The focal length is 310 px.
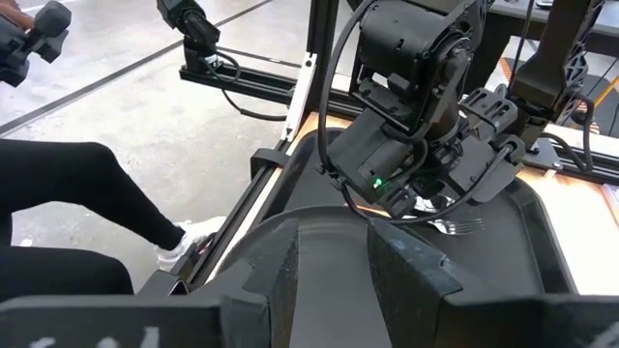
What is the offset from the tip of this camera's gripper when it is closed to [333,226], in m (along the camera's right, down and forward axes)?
(0.021, 0.043, 0.269)

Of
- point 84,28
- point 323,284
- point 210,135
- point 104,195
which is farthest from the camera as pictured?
point 84,28

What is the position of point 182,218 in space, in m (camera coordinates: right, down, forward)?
(-0.560, 0.193, 1.398)

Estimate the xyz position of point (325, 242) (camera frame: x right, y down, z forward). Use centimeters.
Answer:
(2.1, 7.7, 36.2)

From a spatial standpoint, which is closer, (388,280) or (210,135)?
(388,280)

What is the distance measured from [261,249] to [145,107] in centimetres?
226.1

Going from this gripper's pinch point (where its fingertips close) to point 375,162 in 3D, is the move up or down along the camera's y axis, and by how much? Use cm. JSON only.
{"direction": "up", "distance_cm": 2.9}

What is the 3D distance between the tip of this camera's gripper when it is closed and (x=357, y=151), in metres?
0.152

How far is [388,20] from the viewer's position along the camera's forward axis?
0.701ft

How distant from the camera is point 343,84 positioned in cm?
67.4

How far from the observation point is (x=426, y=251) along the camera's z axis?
78mm

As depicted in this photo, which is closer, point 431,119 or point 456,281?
point 456,281

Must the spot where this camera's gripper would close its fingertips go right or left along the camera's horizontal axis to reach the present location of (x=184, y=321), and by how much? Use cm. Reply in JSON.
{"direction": "left", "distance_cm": 2.4}

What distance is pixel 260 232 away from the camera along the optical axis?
1.151 ft

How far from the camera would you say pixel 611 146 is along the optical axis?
57.5 centimetres

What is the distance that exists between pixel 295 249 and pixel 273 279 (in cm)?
2.5

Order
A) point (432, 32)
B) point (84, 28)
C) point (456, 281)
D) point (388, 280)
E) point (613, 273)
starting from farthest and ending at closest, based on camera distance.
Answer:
point (84, 28) → point (613, 273) → point (432, 32) → point (388, 280) → point (456, 281)

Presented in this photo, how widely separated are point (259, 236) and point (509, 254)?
0.304 meters

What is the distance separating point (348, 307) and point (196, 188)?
1366mm

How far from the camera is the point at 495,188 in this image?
285mm

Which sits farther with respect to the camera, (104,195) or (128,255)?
(128,255)

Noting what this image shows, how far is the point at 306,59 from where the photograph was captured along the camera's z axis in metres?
0.523

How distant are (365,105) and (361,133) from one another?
2.4 cm

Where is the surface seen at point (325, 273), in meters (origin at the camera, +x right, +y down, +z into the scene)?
(0.020, 0.104, 0.333)

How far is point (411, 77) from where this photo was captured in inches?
8.50

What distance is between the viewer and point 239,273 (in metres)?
0.065

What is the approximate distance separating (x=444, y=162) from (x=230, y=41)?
3.133m
